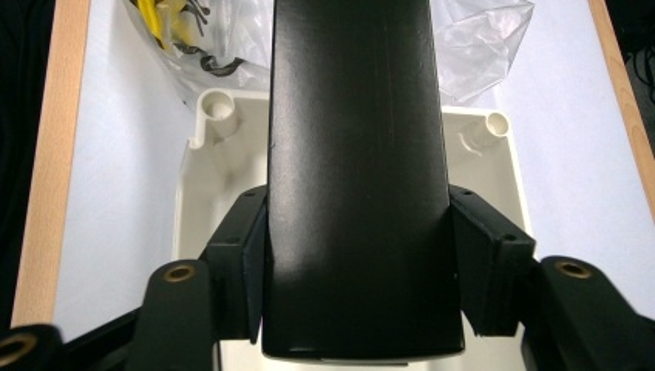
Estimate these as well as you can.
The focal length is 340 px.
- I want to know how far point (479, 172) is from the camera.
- 9.3 inches
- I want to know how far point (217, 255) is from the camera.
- 2.7 inches
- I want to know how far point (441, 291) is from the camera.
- 3.2 inches
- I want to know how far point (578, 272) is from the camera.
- 2.5 inches
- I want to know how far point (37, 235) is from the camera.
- 8.5 inches
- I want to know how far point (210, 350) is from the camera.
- 1.9 inches
